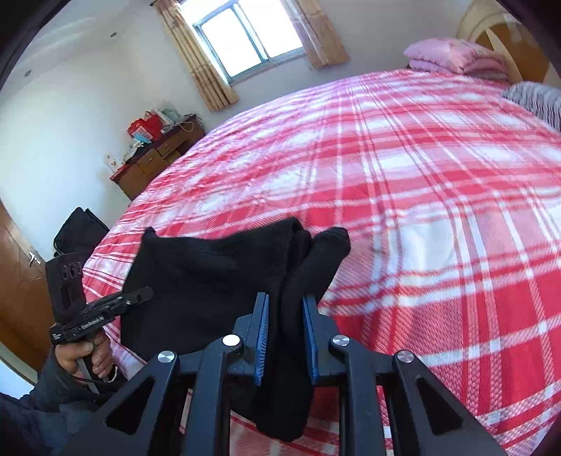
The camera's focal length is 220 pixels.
Tell me how far it is between the point at (330,201) and the point at (186,107). Measure in centimeters. Answer in a sentence. -> The distance is about 288.0 cm.
Give the depth of the point at (356,156) relative to the camera. Measure in centimeters. Tell me briefly. -> Maybe 29.4 cm.
Estimate the camera's range to the point at (418,288). Measure in centimeters. Tell me briefly. -> Approximately 11.9 cm.
how far is the point at (356,156) from the point at (209,83) in real life
Measure in centimeters. Tell me briefly. -> About 241.9 cm apart.
Next: the point at (303,119) or the point at (330,201), which is closer to the camera? Answer in a sentence. -> The closer one is the point at (330,201).
